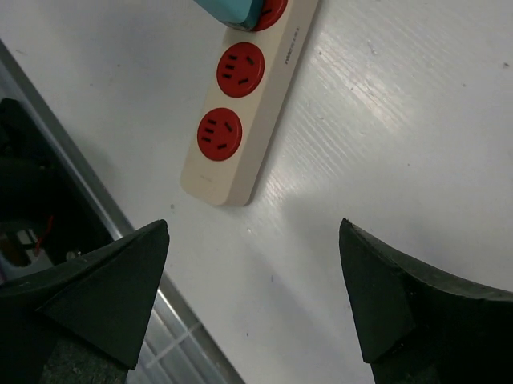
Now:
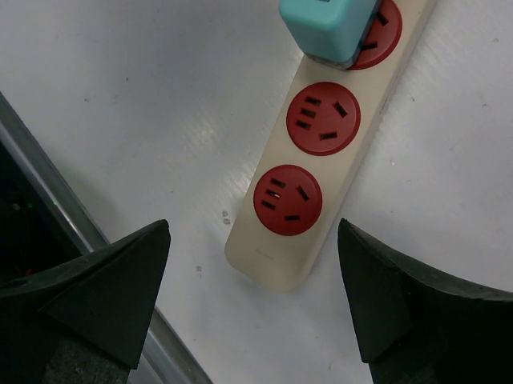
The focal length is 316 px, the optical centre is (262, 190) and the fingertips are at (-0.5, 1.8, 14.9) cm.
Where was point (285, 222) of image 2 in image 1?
[218, 151]
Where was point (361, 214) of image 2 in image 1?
[287, 148]
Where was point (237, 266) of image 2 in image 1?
[190, 192]
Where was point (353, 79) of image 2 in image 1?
[259, 37]
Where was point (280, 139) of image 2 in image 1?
[213, 89]
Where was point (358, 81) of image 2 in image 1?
[262, 38]
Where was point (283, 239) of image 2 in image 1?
[217, 164]
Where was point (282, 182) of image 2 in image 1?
[215, 121]
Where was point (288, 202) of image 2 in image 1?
[219, 135]
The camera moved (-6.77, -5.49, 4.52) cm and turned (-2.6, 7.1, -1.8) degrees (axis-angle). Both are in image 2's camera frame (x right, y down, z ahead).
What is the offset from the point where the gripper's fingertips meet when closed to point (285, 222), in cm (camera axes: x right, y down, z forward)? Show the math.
Same point in image 1: (218, 151)
Lens distortion: small
With the camera's turn undone = (218, 151) rotated by (2.6, -7.1, 1.8) degrees = (178, 133)
Disparity in x = 178 - 285 = -107 px
Pixels from centre = 178 - 262 = -84 px
Depth = (focal length * move right - pixels from centre * move ahead) / disparity = (316 * (-6.77) - (-84) * 4.52) / (-107) = (-2139.32 - (-379.68)) / (-107) = -1759.64 / (-107) = 16.4 cm
Right of the camera = (x - centre x) * depth / focal length = (285 - 262) * 16.4 / 316 = 1.2 cm
Down from the camera = (y - centre y) * depth / focal length = (222 - 190) * 16.4 / 316 = 1.7 cm
Offset = (right, down, depth) - fingertips = (1.2, 1.7, 16.4) - (-0.5, 1.8, 14.9) = (1.7, -0.1, 1.5) cm
Between the fingers? maybe
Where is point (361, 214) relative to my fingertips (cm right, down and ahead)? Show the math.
Same point in image 1: (287, 148)
Lens distortion: small
With the camera's turn undone = (287, 148) rotated by (2.6, -7.1, 1.8) degrees = (249, 134)
Disparity in x = 249 - 361 = -112 px
Pixels from centre = 249 - 262 = -13 px
Depth = (focal length * move right - pixels from centre * move ahead) / disparity = (316 * (-6.77) - (-13) * 4.52) / (-112) = (-2139.32 - (-58.76)) / (-112) = -2080.56 / (-112) = 18.6 cm
Right of the camera = (x - centre x) * depth / focal length = (361 - 262) * 18.6 / 316 = 5.8 cm
Down from the camera = (y - centre y) * depth / focal length = (214 - 190) * 18.6 / 316 = 1.4 cm
Offset = (right, down, depth) - fingertips = (5.8, 1.4, 18.6) - (-0.5, 1.8, 14.9) = (6.3, -0.4, 3.7) cm
Between the fingers? no
